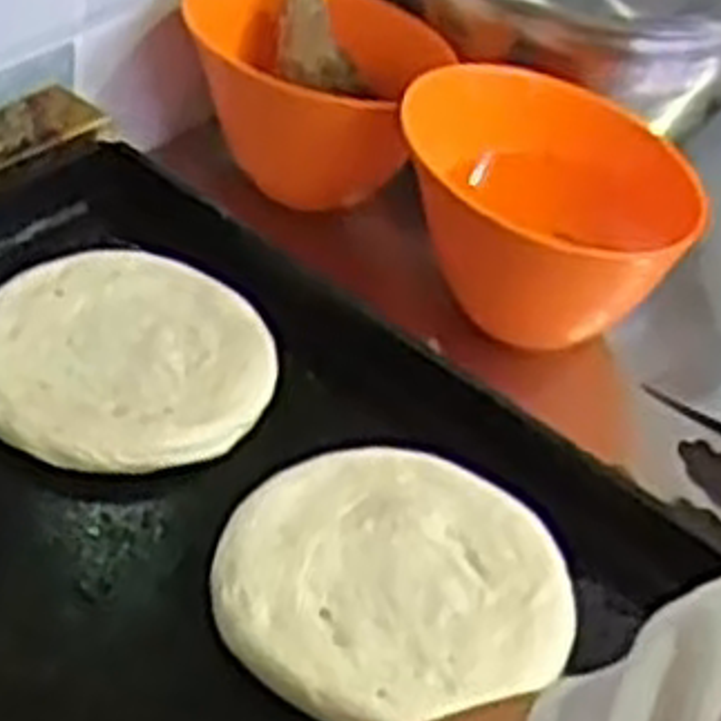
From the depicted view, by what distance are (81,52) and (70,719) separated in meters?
0.471

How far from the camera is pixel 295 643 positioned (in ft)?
1.803

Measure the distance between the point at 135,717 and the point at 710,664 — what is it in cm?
27.4

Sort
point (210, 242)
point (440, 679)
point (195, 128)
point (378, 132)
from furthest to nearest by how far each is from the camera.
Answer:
point (195, 128)
point (378, 132)
point (210, 242)
point (440, 679)

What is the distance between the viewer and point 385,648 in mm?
560

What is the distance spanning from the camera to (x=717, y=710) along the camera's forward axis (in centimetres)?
31.0

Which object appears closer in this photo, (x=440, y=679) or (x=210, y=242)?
(x=440, y=679)

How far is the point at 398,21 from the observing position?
0.968 m

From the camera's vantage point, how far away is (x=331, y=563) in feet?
1.923

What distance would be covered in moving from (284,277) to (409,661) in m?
0.200

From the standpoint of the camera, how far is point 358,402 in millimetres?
660

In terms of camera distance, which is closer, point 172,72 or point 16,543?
point 16,543

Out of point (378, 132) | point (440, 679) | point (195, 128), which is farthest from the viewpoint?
point (195, 128)

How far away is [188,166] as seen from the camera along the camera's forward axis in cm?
99.7

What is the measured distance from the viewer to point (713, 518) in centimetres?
81.0

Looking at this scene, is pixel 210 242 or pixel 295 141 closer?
pixel 210 242

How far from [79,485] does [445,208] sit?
274 millimetres

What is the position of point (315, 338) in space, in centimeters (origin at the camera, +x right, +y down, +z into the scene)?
(-1.9, -1.0, 67.6)

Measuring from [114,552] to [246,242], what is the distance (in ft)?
0.551

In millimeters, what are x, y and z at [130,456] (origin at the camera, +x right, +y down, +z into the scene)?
(-90, 38, 614)

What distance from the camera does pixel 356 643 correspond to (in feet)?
1.833

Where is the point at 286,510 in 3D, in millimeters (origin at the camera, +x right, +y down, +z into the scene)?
(-28, 56, 599)

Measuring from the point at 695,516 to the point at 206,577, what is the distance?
318mm
